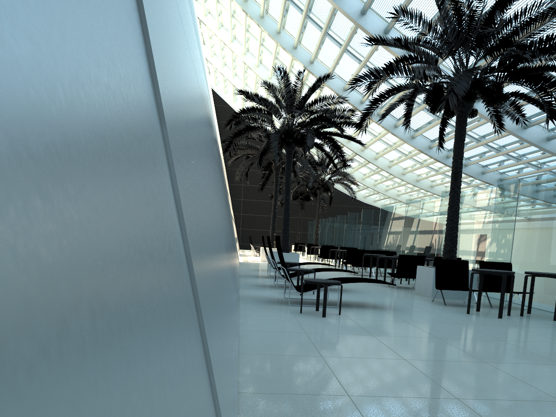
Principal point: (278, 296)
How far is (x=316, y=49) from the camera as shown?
19.7 meters

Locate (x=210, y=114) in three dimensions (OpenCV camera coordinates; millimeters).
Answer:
(-1738, -4686, 12170)

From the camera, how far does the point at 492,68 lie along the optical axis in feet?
35.2

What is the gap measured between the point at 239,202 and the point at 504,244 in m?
31.6

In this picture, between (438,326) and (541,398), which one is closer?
(541,398)

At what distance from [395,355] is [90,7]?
429 centimetres

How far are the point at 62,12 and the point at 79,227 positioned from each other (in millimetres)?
385

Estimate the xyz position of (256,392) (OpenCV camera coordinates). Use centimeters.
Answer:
(-15, 69, 340)

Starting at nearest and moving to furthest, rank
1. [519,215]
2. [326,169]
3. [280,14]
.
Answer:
[519,215]
[280,14]
[326,169]

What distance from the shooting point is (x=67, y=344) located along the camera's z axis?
0.56 metres

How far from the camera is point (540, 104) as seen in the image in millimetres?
10463

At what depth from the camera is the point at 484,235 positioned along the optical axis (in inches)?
457

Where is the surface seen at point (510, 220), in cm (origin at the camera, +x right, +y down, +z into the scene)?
(507, -167, 1033)

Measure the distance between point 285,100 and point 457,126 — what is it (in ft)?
19.8

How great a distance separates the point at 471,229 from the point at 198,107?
916 cm

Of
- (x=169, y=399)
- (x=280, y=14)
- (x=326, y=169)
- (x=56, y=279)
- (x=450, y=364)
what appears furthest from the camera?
(x=326, y=169)

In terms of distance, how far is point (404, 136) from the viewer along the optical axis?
72.0 feet

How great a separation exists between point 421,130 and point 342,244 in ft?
26.6

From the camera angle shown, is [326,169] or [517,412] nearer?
[517,412]

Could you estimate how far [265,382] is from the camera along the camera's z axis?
3644 mm

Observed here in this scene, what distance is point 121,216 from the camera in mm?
925

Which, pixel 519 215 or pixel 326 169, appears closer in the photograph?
pixel 519 215

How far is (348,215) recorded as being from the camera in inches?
954
